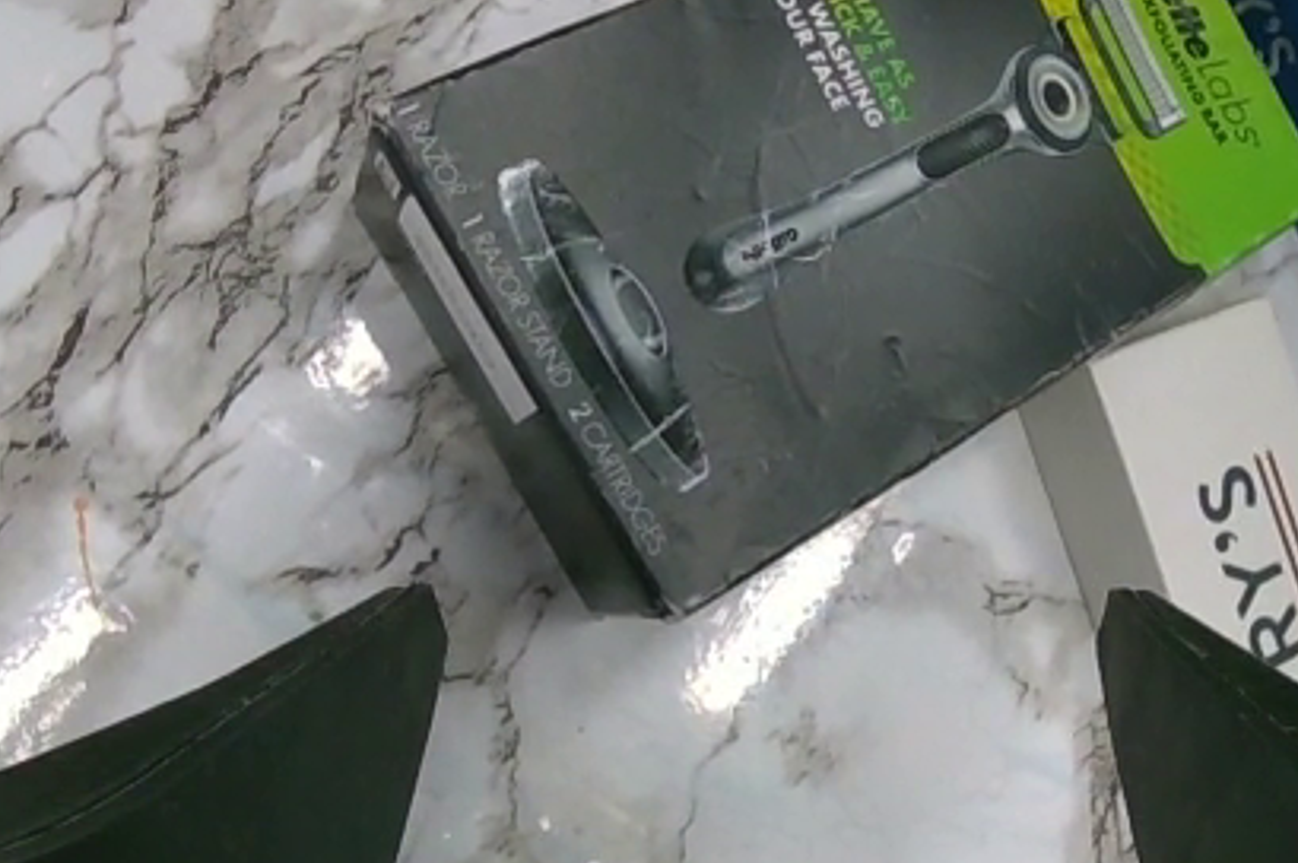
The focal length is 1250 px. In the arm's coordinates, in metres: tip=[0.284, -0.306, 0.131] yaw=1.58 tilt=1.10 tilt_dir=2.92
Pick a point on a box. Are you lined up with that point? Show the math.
Box: pixel (760, 233)
Going straight down, the gripper lands at: (567, 645)
Gap right in the image ≈ 0.020 m
Gap up in the image ≈ 0.070 m
Image right, in the arm's axes = (cos(yaw), sin(yaw)) = (cos(1.58), sin(1.58)) = (-0.009, 1.000)
Image up, in the arm's axes = (-sin(yaw), cos(yaw)) = (-1.000, -0.009)
Move = gap right * image right + gap up * image up = 0.020 * (-0.009, 1.000) + 0.070 * (-1.000, -0.009) = (-0.070, 0.019) m
Goal = tip + move = (0.284, -0.306) + (-0.070, 0.019) = (0.214, -0.287) m
Length of the move = sqrt((-0.070)^2 + 0.019^2) = 0.073 m
Lined up (within 0.02 m)? 0.073 >= 0.02, so no
